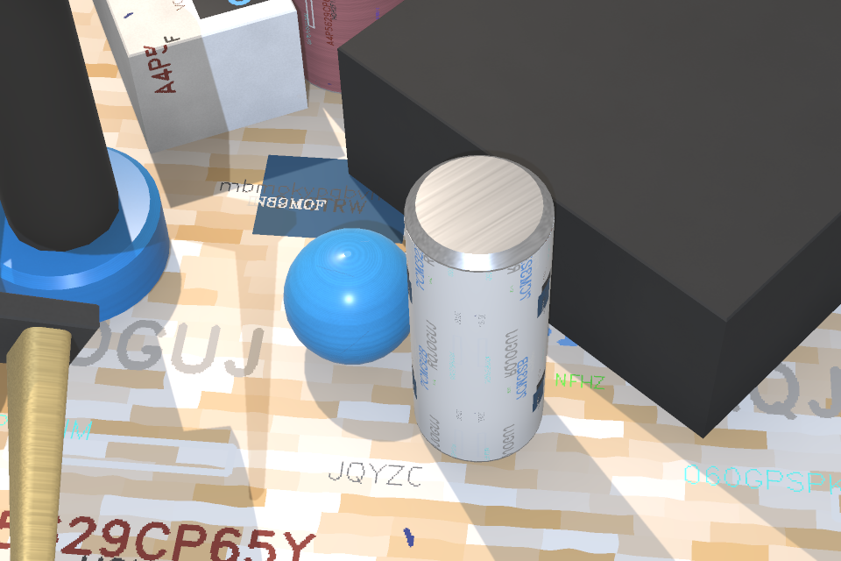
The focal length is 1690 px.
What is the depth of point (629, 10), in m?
0.722
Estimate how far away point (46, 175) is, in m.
0.673
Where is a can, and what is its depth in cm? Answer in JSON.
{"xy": [478, 304], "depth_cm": 59.4}
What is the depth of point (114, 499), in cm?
67.7
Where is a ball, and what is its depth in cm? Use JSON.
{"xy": [349, 296], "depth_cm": 67.2}
